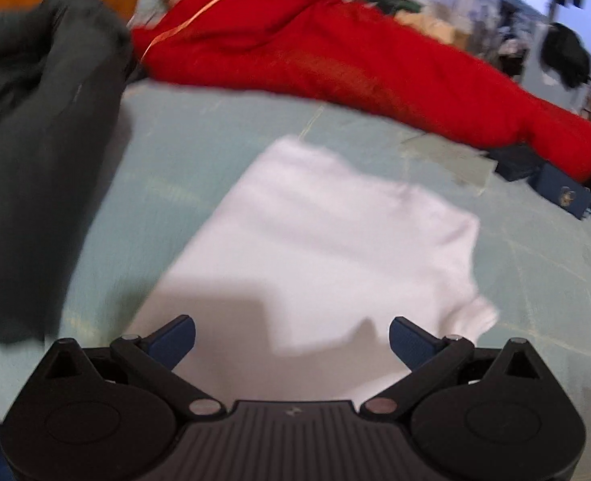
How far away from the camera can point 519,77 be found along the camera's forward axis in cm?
125.3

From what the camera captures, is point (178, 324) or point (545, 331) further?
point (545, 331)

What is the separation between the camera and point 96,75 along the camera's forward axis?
201 millimetres

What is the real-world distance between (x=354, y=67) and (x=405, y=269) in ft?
1.57

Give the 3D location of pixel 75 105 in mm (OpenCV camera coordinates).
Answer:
(-171, -107, 170)

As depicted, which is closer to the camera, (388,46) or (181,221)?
(181,221)

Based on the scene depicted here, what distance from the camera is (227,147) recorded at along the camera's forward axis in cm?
33.5

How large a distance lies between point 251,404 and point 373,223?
0.17 metres

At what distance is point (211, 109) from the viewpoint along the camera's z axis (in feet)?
1.37

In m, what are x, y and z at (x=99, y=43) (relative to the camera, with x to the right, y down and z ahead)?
(-0.208, -0.212, 0.217)

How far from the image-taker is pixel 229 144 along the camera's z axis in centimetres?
34.0

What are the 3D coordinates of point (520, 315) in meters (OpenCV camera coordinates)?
(0.212, 0.069, 0.218)

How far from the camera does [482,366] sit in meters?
0.08

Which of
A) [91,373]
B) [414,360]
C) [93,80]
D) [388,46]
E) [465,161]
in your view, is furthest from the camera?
[388,46]

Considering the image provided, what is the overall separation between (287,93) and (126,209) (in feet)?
1.35

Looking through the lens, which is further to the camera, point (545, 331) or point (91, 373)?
point (545, 331)

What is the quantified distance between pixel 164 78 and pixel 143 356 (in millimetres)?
602

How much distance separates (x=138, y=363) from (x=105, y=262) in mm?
144

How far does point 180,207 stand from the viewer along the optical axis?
241 millimetres

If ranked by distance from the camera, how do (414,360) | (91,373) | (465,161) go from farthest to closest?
(465,161)
(414,360)
(91,373)

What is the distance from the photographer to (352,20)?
59.5 centimetres

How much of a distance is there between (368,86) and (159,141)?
38.8cm

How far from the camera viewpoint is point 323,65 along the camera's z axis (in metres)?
0.49
